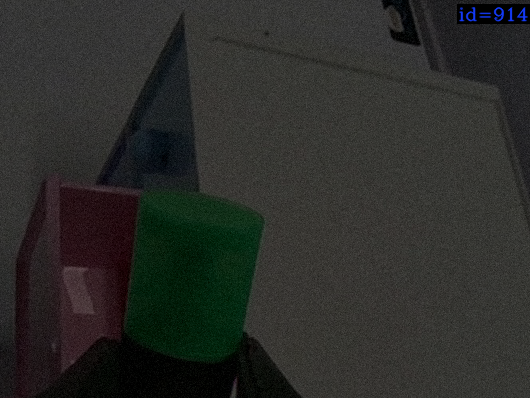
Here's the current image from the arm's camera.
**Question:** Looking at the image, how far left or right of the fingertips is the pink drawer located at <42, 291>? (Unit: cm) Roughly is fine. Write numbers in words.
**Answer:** five centimetres left

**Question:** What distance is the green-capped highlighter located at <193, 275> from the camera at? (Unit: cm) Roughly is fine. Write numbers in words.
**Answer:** thirteen centimetres

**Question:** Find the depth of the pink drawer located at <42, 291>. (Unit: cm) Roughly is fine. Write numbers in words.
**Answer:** twenty centimetres

